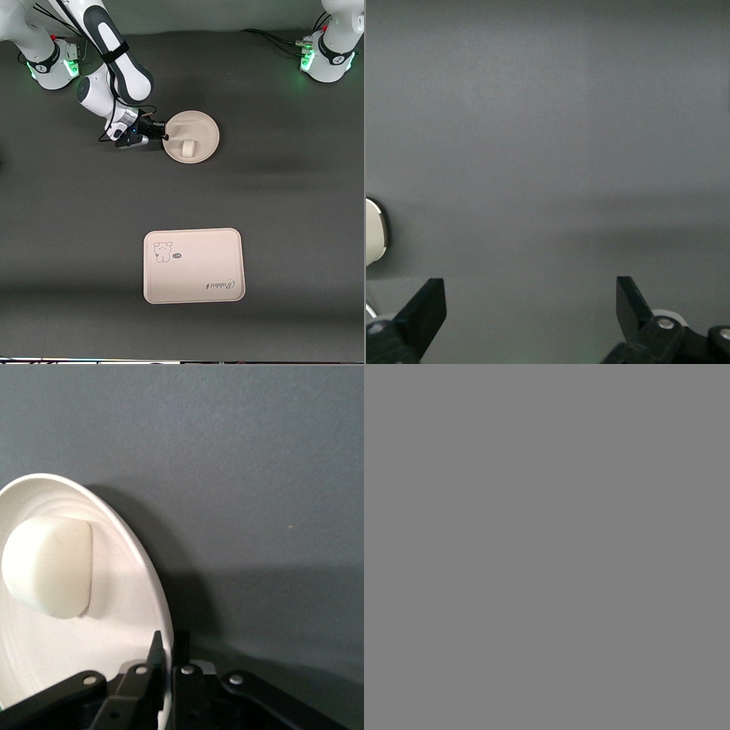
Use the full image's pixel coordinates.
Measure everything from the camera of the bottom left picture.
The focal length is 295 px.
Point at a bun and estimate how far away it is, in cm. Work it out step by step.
Location: (48, 566)
Endpoints: (45, 613), (49, 516)
Span in the image = √((49 − 45)² + (613 − 516)²) = 97 px
Actual span ≈ 5.7 cm
Depth = focal length × actual span ÷ span in the image = 295 × 5.7 ÷ 97 = 17.3 cm
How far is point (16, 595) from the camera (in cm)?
17.0
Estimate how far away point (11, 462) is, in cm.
23.4
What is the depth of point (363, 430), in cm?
10.4
